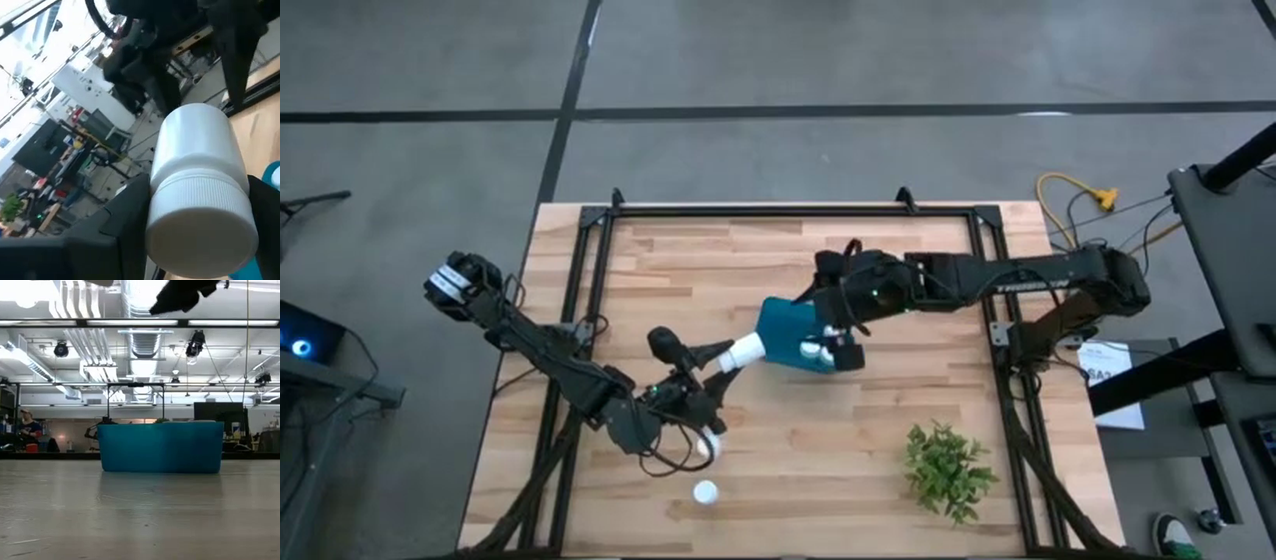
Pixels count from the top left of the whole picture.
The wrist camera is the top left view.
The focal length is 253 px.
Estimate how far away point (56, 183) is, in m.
2.212
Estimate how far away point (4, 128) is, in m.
3.224
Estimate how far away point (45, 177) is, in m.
2.194
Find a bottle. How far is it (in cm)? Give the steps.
Pixel: (197, 156)
Opposite edges: (150, 200), (248, 182)
Size in pixels = √((248 - 150)² + (200 - 182)²) = 100 px
Physical size ≈ 3.5 cm
Distance = focal length × physical size / size in pixels = 253 × 3.5 / 100 = 8.9 cm
